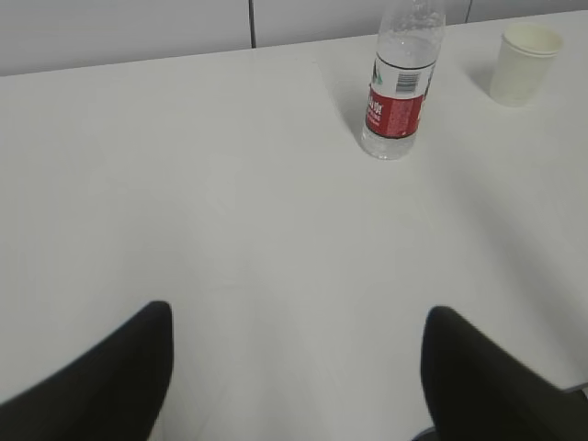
Operator: Quick check: how far is the surface at (339,185) from the surface at (283,86) in m? Just the number.
Robot: 0.218
Operator: For this image, is the surface at (35,322) less than 0.8 m away from the camera? Yes or no?
Robot: yes
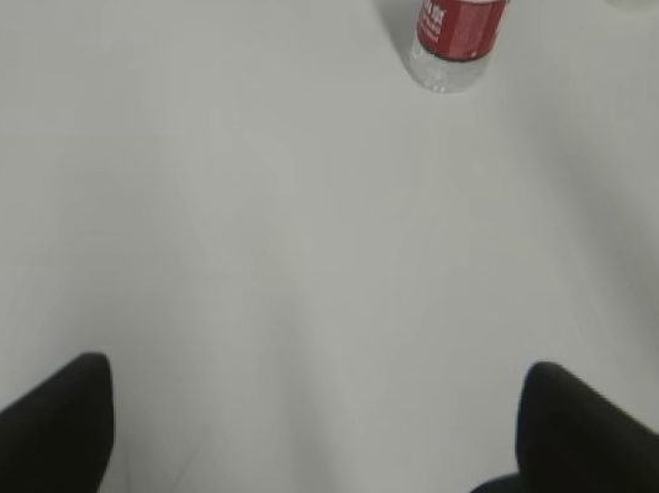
Operator: Quick check: how far is the surface at (331,411) from the surface at (557,125) in m? Just the number.
Robot: 0.289
Operator: For this image, is the surface at (331,411) less than 0.9 m away from the camera? Yes or no?
Robot: yes
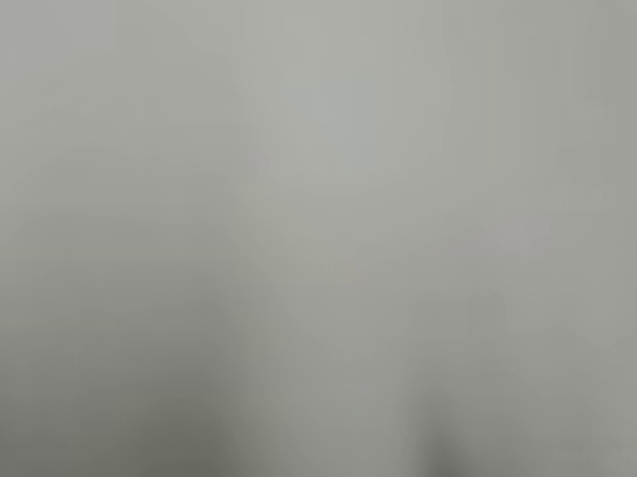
Operator: Quick check: how far is the surface at (200,227) from the surface at (553,196) in m? Just the number.
Robot: 0.091
Operator: For this image, is the surface at (583,114) less than 0.4 m away from the camera? Yes or no?
Robot: yes
